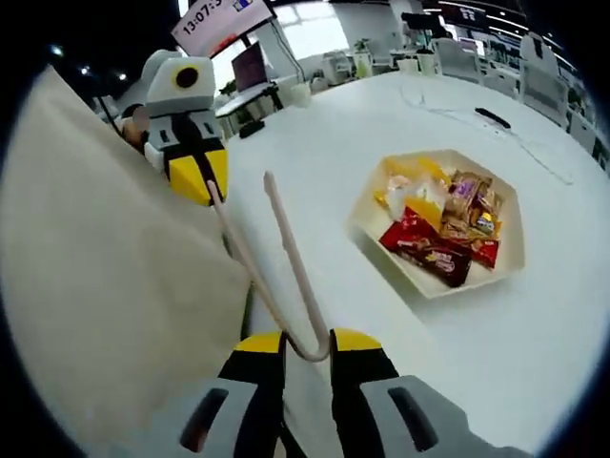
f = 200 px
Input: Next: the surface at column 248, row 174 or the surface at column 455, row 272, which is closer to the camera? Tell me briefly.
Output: The surface at column 455, row 272 is in front.
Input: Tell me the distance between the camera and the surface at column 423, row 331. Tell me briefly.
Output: I'd estimate 5.6 inches.
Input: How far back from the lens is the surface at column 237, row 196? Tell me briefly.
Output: Approximately 14.7 inches.
